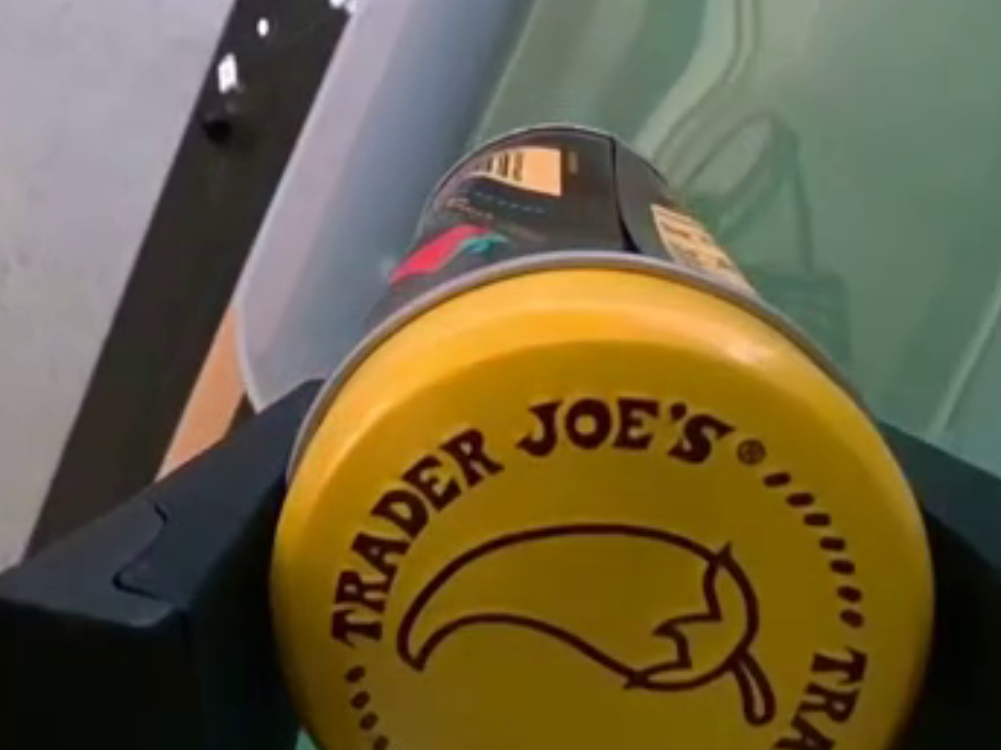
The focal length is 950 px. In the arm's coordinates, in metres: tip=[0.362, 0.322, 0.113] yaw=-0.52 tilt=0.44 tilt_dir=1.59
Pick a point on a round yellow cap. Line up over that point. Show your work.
Round yellow cap: pixel (602, 558)
Spot straight below the gripper: (530, 430)
Offset right in the picture ~ 0.012 m
Offset up in the picture ~ -0.002 m
Picture right, in the arm's axes = (cos(yaw), sin(yaw)) = (cos(-0.52), sin(-0.52)) = (0.868, -0.497)
Picture up, in the arm's axes = (-sin(yaw), cos(yaw)) = (0.497, 0.868)
Move = offset right * picture right + offset up * picture up = 0.012 * (0.868, -0.497) + (-0.002) * (0.497, 0.868) = (0.009, -0.008) m
Target = tip + move = (0.362, 0.322) + (0.009, -0.008) = (0.371, 0.314) m
Length of the move = sqrt(0.009**2 + (-0.008)**2) = 0.012 m
Lined up before moving (within 0.02 m)? 0.012 < 0.02, so yes
